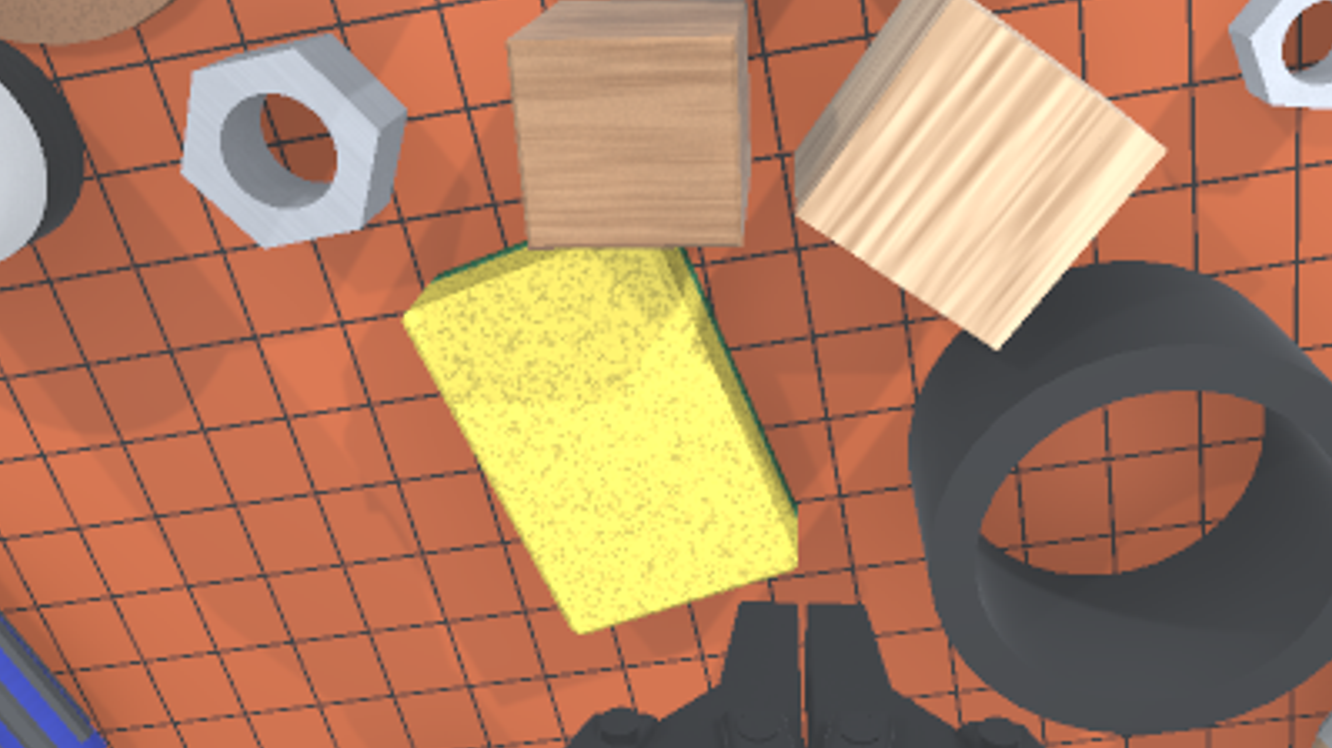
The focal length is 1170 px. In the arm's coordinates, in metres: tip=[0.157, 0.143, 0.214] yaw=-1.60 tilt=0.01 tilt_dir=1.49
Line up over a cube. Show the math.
Cube: at (966, 161)
Spot straight below the gripper: (796, 289)
Error right in the picture ≈ 0.029 m
Error up in the picture ≈ 0.043 m
Picture right, in the arm's axes = (cos(yaw), sin(yaw)) = (cos(-1.60), sin(-1.60)) = (-0.029, -1.000)
Picture up, in the arm's axes = (-sin(yaw), cos(yaw)) = (1.000, -0.029)
Move = error right × picture right + error up × picture up = 0.029 × (-0.029, -1.000) + 0.043 × (1.000, -0.029) = (0.042, -0.030) m
New position = tip + move = (0.157, 0.143) + (0.042, -0.030) = (0.199, 0.113) m
Distance to move = √(0.042² + (-0.030)²) = 0.052 m
Lined up before moving (within 0.02 m)? 0.052 ≥ 0.02, so no
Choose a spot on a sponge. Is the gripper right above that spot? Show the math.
Sponge: at (609, 425)
Spot straight below the gripper: (796, 289)
Error right in the picture ≈ -0.041 m
Error up in the picture ≈ -0.023 m
Picture right, in the arm's axes = (cos(yaw), sin(yaw)) = (cos(-1.60), sin(-1.60)) = (-0.029, -1.000)
Picture up, in the arm's axes = (-sin(yaw), cos(yaw)) = (1.000, -0.029)
Move = error right × picture right + error up × picture up = -0.041 × (-0.029, -1.000) + (-0.023) × (1.000, -0.029) = (-0.022, 0.042) m
New position = tip + move = (0.157, 0.143) + (-0.022, 0.042) = (0.135, 0.185) m
Distance to move = √((-0.022)² + 0.042²) = 0.047 m
Lined up (within 0.02 m)? 0.047 ≥ 0.02, so no
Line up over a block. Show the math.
Block: at (632, 121)
Spot straight below the gripper: (796, 289)
Error right in the picture ≈ -0.031 m
Error up in the picture ≈ 0.051 m
Picture right, in the arm's axes = (cos(yaw), sin(yaw)) = (cos(-1.60), sin(-1.60)) = (-0.029, -1.000)
Picture up, in the arm's axes = (-sin(yaw), cos(yaw)) = (1.000, -0.029)
Move = error right × picture right + error up × picture up = -0.031 × (-0.029, -1.000) + 0.051 × (1.000, -0.029) = (0.052, 0.030) m
New position = tip + move = (0.157, 0.143) + (0.052, 0.030) = (0.209, 0.173) m
Distance to move = √(0.052² + 0.030²) = 0.060 m
Lined up before moving (within 0.02 m)? 0.060 ≥ 0.02, so no
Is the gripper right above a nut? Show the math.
Nut: at (255, 171)
Spot straight below the gripper: (796, 289)
Error right in the picture ≈ -0.119 m
Error up in the picture ≈ 0.029 m
Picture right, in the arm's axes = (cos(yaw), sin(yaw)) = (cos(-1.60), sin(-1.60)) = (-0.029, -1.000)
Picture up, in the arm's axes = (-sin(yaw), cos(yaw)) = (1.000, -0.029)
Move = error right × picture right + error up × picture up = -0.119 × (-0.029, -1.000) + 0.029 × (1.000, -0.029) = (0.032, 0.118) m
New position = tip + move = (0.157, 0.143) + (0.032, 0.118) = (0.189, 0.261) m
Distance to move = √(0.032² + 0.118²) = 0.122 m
Lined up (within 0.02 m)? 0.122 ≥ 0.02, so no
